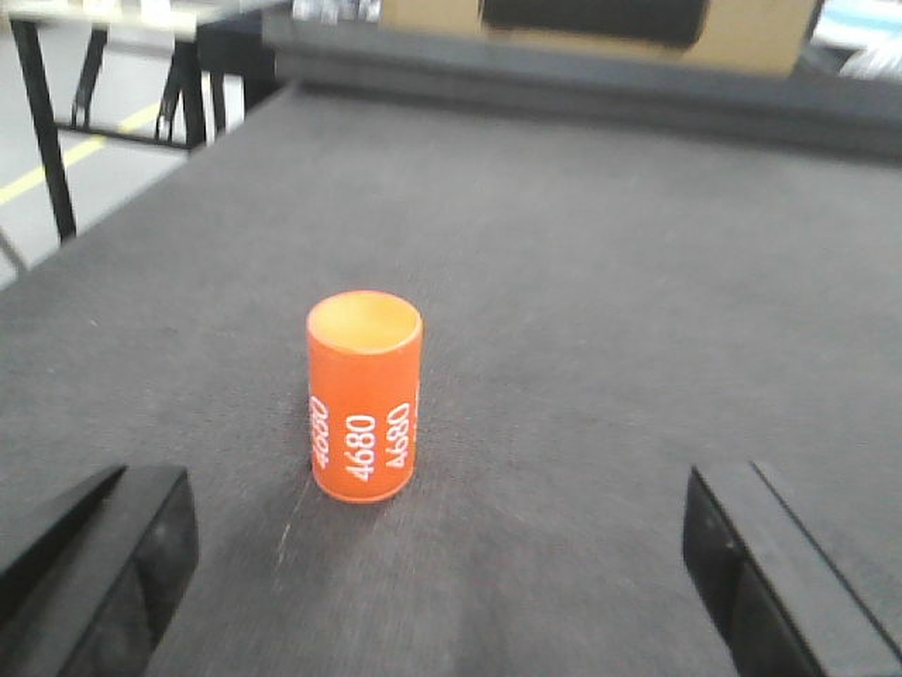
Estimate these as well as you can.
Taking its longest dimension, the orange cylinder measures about 0.087 m.
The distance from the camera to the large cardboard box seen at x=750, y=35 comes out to 0.743 m.
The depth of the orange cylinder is 0.259 m.
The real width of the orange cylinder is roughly 0.042 m.
